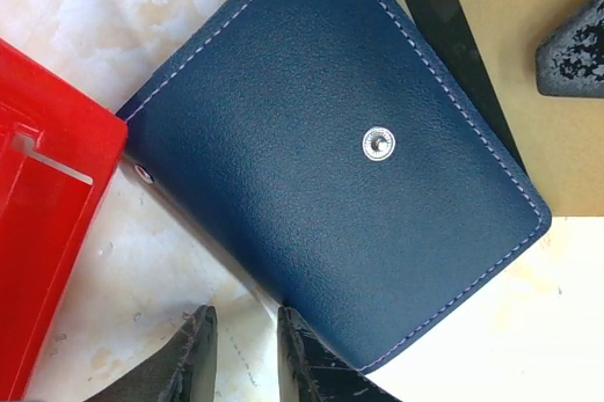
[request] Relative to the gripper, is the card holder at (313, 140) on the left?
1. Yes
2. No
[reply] 2
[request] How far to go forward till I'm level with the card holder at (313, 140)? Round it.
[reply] 0.03 m
